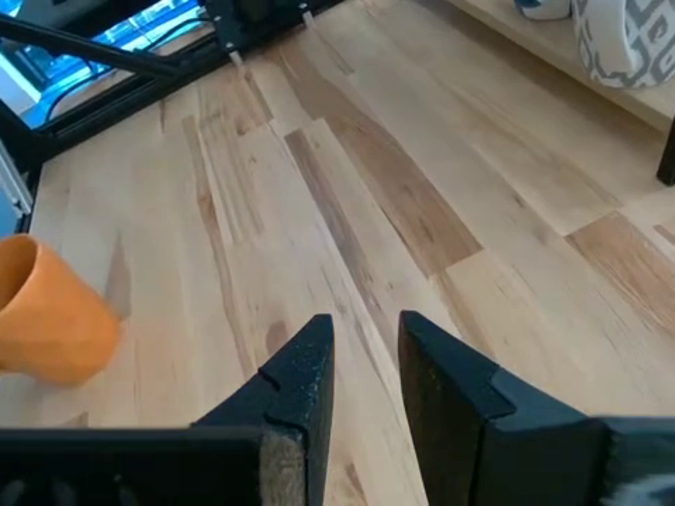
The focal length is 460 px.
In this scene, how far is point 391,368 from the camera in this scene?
0.278 meters

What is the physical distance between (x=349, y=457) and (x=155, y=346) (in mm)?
181

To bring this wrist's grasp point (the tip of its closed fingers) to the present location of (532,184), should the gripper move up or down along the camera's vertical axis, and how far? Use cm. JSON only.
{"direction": "up", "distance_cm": 6.7}

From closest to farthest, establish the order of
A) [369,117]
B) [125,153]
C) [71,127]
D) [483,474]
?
[483,474] < [369,117] < [125,153] < [71,127]

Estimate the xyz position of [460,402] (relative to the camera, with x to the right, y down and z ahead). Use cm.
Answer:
(1.8, 2.2, 6.8)

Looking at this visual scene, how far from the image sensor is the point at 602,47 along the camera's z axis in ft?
0.875

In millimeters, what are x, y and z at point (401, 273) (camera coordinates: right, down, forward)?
(44, 14, 317)

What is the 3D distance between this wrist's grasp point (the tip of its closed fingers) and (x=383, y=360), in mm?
182

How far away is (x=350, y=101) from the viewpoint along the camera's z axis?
1.512 feet

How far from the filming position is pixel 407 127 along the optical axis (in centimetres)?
40.8

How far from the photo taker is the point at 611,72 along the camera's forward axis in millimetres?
283

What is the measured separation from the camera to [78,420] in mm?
329

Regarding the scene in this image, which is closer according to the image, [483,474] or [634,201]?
[483,474]

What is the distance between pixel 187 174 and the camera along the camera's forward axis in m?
0.479

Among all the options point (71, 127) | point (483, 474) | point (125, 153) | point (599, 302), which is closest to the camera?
point (483, 474)

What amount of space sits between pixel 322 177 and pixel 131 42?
1.877 feet

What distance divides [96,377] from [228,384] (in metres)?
0.123

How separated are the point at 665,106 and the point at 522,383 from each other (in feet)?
0.914

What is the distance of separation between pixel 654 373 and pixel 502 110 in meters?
0.234

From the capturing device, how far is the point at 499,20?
0.382m

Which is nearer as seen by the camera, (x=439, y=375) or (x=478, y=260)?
(x=439, y=375)

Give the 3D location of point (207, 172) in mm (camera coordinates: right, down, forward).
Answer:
(-136, -84, 470)

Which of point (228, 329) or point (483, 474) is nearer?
point (483, 474)

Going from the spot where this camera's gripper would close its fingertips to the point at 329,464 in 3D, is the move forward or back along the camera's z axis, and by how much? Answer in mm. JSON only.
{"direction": "forward", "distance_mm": 146}

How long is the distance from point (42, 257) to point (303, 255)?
18.3 centimetres

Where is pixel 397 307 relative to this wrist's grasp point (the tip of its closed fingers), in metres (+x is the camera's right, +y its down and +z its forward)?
(0.032, 0.017, 0.193)

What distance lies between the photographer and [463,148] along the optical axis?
371 mm
